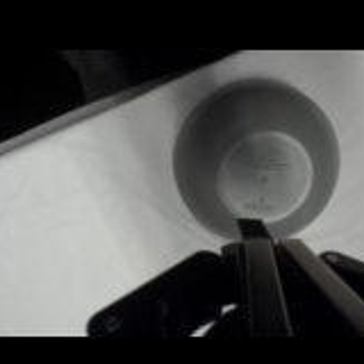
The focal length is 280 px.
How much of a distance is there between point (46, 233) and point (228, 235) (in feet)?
0.71

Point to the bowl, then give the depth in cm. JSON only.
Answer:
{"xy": [258, 167], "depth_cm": 23.9}

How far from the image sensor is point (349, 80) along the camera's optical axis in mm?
269

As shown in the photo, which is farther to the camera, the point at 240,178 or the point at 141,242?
the point at 141,242

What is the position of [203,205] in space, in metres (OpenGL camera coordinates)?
(0.022, -0.024, -0.273)

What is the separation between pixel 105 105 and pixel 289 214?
8.63 inches

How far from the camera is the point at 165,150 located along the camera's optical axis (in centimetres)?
30.0

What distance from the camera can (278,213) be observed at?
0.24 metres

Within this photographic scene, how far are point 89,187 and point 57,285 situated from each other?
0.457ft

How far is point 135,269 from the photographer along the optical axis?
0.34 meters

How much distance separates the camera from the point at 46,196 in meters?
0.32

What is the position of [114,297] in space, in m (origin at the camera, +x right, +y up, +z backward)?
(-0.085, -0.147, -0.347)

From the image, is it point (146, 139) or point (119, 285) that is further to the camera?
point (119, 285)

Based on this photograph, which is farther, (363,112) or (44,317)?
(44,317)

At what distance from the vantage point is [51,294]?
35.3 cm

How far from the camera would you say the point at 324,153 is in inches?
10.02

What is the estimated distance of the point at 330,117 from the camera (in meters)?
0.28
